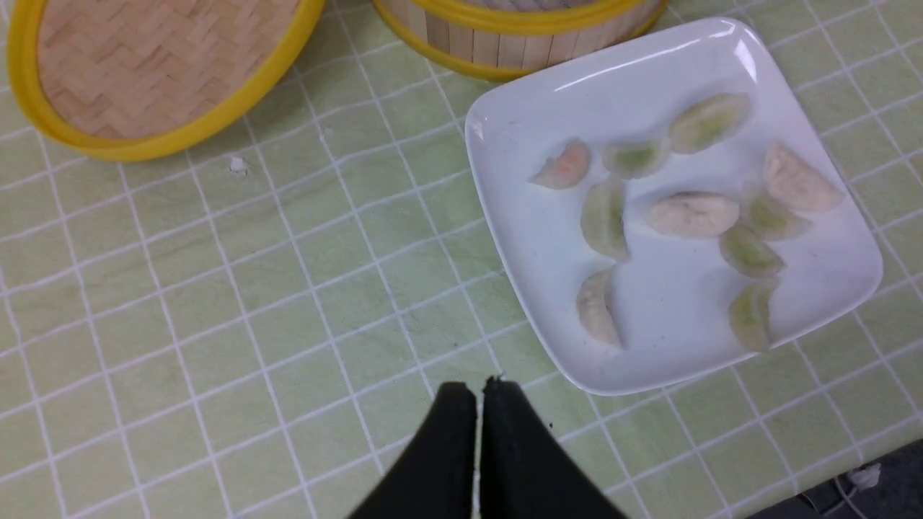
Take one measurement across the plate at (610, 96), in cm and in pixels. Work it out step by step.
True size ≈ 23.7 cm
Opposite edges: (609, 48), (727, 365)
Apparent size = √((727 − 609)² + (365 − 48)²) = 338 px
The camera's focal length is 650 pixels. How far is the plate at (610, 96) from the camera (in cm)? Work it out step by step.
Distance from the camera = focal length × true size / apparent size = 650 × 23.7 / 338 = 45.6 cm
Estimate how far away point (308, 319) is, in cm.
44.3
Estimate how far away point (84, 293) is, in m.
0.448
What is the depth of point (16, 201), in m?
0.467
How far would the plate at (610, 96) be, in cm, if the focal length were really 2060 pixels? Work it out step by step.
Distance from the camera = focal length × true size / apparent size = 2060 × 23.7 / 338 = 144.4 cm
